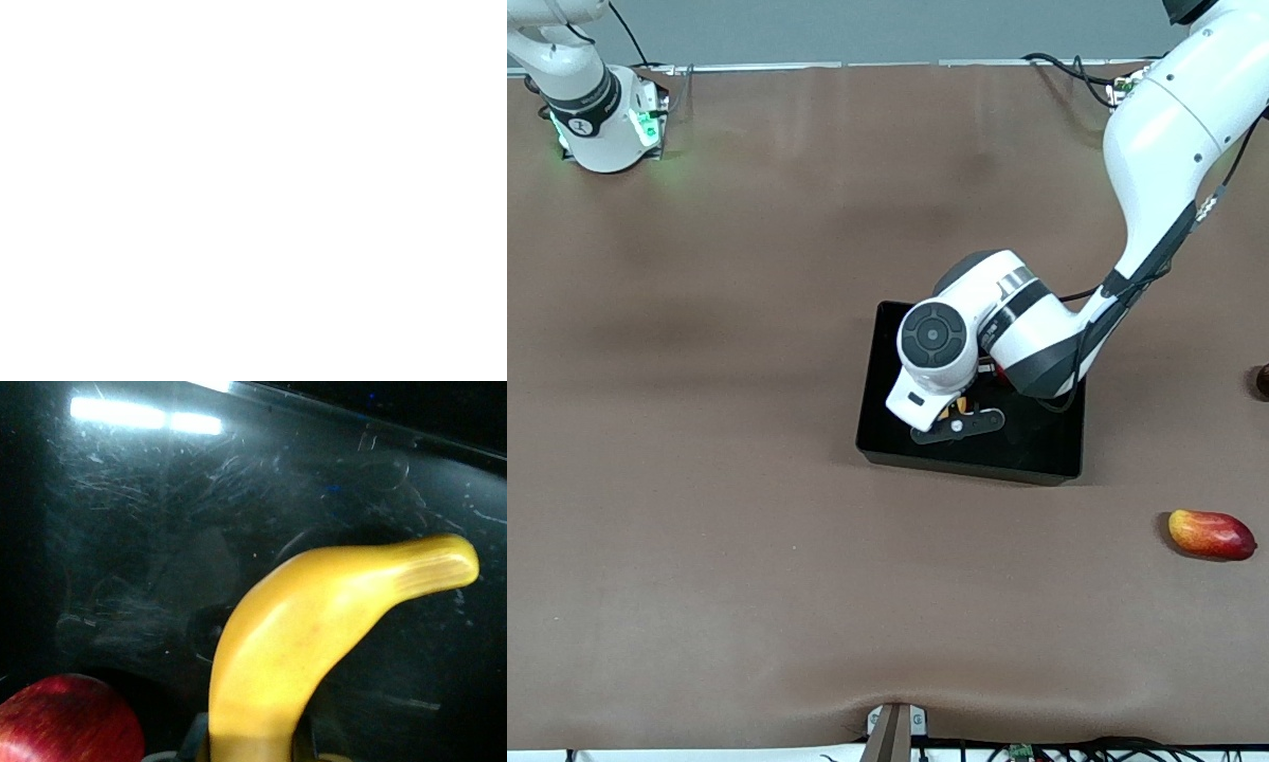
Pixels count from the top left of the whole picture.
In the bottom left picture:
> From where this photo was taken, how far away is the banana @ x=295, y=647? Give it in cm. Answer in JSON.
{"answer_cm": 12.5}
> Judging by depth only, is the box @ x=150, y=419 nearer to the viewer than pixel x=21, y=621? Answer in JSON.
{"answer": true}
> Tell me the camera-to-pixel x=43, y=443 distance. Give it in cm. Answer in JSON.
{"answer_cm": 18.7}
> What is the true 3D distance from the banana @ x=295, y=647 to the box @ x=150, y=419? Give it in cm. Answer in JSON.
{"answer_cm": 11.3}
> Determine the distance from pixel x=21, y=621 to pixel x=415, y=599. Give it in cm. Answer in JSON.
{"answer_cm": 19.7}
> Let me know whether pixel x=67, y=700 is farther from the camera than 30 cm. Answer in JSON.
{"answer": false}
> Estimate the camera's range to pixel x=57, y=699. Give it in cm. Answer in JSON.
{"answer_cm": 17.7}
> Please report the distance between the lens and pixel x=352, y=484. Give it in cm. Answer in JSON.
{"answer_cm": 16.0}
